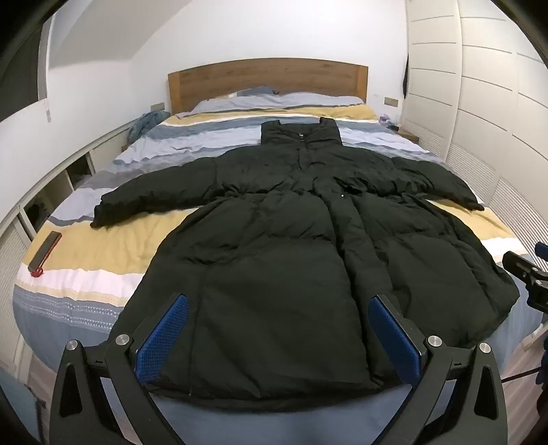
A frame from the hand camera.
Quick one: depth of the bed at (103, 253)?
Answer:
~33.1 centimetres.
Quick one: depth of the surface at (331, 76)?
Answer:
~146.5 centimetres.
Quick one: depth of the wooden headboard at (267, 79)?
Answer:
~149.7 centimetres.
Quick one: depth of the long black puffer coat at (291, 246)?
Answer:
~25.4 centimetres.
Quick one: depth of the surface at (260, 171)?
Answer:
~46.2 centimetres.
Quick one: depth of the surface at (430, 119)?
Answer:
~130.1 centimetres.
